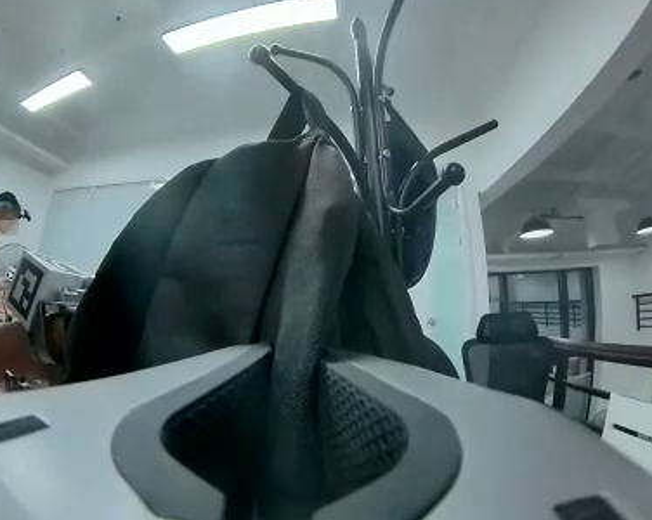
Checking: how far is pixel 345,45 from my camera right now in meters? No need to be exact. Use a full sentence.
In this image, the depth of pixel 345,45 is roughly 1.9 m.
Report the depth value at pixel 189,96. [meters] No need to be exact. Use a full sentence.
From the look of it, pixel 189,96 is 2.3 m from the camera.
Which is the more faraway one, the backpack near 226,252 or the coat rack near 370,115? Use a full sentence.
Between the backpack near 226,252 and the coat rack near 370,115, the greater distance from the camera belongs to the coat rack.
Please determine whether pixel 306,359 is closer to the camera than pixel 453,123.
Yes
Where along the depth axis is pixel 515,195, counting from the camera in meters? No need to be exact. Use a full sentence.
From the viewpoint of this photo, pixel 515,195 is 3.2 m away.
